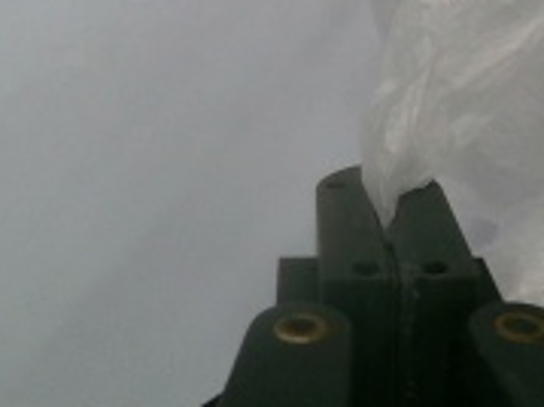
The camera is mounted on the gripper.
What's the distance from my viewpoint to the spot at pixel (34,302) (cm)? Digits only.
17.9
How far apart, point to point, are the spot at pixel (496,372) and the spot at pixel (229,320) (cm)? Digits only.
11.2
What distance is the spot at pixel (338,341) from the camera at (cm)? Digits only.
7.0
